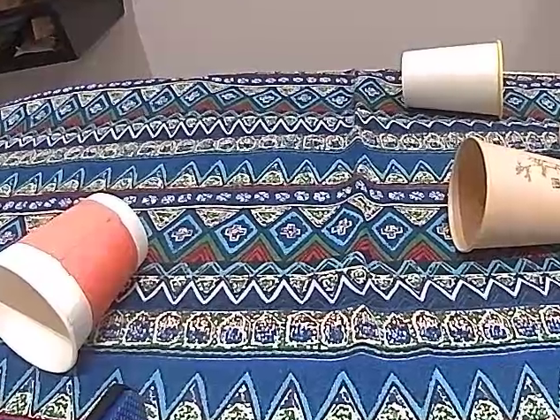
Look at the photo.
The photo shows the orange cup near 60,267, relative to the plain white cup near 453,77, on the left.
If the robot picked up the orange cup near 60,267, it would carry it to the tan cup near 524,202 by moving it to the right in the frame.
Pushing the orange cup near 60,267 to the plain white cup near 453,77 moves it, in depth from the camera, farther
